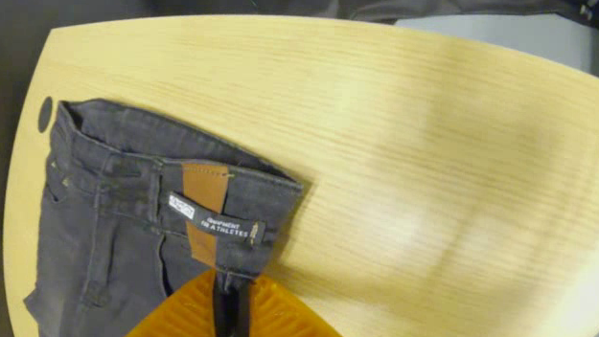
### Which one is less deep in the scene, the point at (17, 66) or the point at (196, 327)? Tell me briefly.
I'd say the point at (196, 327).

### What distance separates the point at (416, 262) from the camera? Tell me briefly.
The depth is 0.133 m.

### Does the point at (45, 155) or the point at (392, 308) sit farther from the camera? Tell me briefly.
The more distant is the point at (45, 155).

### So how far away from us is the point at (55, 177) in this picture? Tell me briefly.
Somewhere near 0.242 m.

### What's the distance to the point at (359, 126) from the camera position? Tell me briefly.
I'd say 0.148 m.

